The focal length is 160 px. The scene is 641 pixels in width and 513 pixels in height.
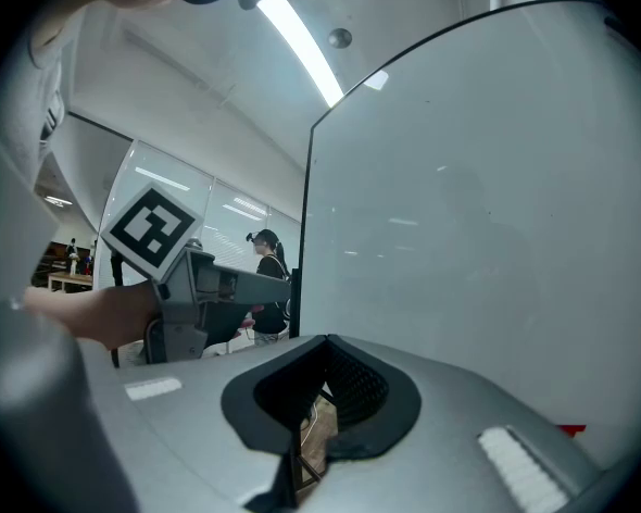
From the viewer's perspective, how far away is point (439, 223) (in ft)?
0.659

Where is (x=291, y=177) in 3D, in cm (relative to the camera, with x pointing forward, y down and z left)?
(313.6, -160.3, 59.4)

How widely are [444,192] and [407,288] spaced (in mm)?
155

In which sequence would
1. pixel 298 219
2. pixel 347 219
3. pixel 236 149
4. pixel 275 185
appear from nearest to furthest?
pixel 347 219 → pixel 236 149 → pixel 275 185 → pixel 298 219

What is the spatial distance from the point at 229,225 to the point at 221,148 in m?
1.112

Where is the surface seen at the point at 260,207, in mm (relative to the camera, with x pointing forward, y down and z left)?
(2650, -838, 1028)

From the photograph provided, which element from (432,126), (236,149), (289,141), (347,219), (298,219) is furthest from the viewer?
(298,219)

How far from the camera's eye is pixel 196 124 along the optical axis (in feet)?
4.844

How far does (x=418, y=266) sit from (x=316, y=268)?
25.9 centimetres

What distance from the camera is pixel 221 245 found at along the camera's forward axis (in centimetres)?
204.7

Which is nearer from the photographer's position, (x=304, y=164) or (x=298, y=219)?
(x=304, y=164)

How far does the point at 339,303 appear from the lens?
346 mm

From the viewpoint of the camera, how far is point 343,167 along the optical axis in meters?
0.384

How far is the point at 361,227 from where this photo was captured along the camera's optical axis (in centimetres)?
32.1

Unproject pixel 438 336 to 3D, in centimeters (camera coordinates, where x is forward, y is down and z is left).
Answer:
(18.3, 11.1, -16.1)

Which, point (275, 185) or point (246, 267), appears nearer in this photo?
point (246, 267)

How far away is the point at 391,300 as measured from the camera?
0.822ft

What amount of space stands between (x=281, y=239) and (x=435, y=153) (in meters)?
3.064

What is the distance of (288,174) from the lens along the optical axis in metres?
3.037

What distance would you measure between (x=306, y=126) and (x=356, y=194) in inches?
102.27

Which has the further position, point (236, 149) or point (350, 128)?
point (236, 149)

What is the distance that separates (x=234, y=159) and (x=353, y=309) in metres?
2.689

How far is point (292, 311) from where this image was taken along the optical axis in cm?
48.7
